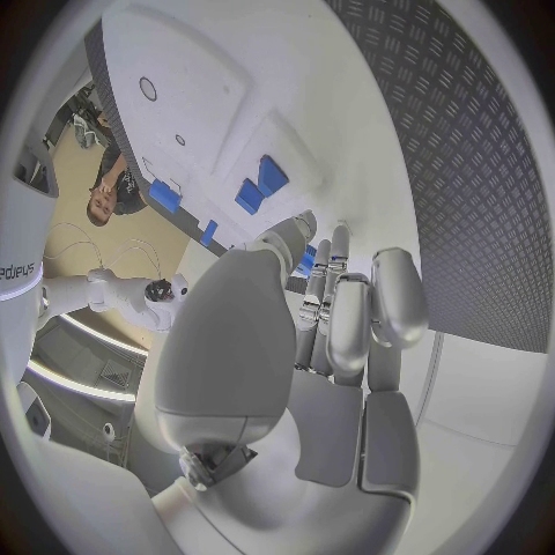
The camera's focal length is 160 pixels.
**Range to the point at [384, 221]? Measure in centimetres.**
10.2

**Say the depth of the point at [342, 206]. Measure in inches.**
4.4

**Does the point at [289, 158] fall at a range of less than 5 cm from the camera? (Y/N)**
N.

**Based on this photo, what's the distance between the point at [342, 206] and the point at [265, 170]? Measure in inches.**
2.5

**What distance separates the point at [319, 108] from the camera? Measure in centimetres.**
6.1

